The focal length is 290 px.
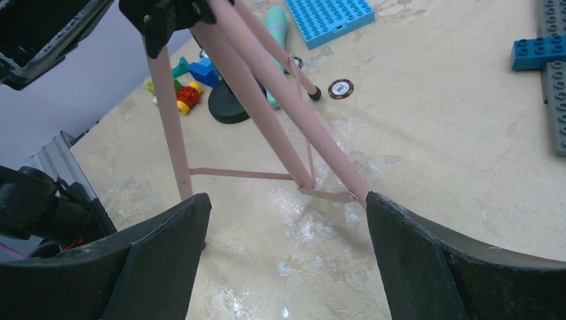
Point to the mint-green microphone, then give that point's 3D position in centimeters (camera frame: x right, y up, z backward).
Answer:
(277, 23), at (-2.0, 26.1, -53.6)

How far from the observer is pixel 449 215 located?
1.021 ft

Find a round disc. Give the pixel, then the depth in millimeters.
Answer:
(340, 87), 449 millimeters

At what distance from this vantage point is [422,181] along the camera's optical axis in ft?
1.11

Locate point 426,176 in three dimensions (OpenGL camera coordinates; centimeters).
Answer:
(16.3, -1.5, -34.1)

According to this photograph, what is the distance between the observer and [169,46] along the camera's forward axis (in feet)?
2.30

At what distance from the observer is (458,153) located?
13.47 inches

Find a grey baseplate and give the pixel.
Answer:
[553,87]

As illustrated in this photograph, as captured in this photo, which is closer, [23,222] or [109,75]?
[23,222]

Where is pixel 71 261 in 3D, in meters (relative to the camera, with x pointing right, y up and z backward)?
(-0.047, -0.021, -0.063)

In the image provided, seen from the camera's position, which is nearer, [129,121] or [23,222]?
[23,222]

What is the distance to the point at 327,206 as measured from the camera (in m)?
0.36

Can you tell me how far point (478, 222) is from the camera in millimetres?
299

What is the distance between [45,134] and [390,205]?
77.8 cm

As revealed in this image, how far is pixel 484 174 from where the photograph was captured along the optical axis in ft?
1.05

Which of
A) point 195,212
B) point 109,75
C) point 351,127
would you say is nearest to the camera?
point 195,212

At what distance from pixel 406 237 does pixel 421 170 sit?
0.27 meters

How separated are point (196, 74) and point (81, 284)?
1.792 feet

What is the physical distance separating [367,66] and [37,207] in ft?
1.68

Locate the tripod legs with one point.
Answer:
(260, 100)

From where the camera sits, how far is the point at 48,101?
1.988ft
